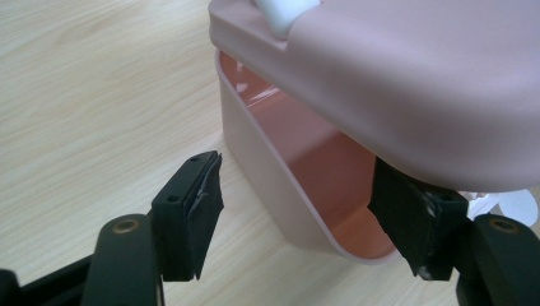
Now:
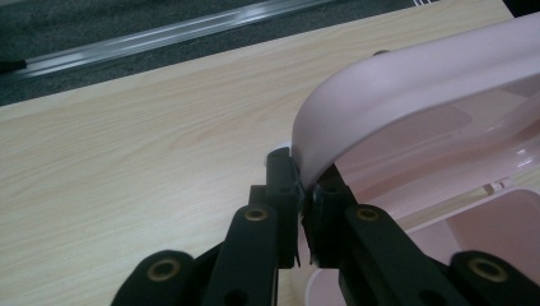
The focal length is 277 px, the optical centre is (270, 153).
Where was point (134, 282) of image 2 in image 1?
on the gripper
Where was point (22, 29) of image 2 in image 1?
out of view
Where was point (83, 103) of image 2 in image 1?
out of view
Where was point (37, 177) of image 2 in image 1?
out of view
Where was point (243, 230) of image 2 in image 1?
on the gripper
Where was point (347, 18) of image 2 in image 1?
out of view
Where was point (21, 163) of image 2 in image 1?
out of view
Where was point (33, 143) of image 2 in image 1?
out of view
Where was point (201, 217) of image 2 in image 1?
[112, 107]
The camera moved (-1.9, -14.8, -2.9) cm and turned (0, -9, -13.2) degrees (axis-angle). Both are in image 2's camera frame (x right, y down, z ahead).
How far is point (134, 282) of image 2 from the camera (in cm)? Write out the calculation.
Same point in image 1: it moves with the camera, so can't triangulate
Estimated depth: about 5.4 cm
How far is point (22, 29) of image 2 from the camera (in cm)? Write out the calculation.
Same point in image 1: out of view, so can't triangulate
Estimated depth: about 110.8 cm
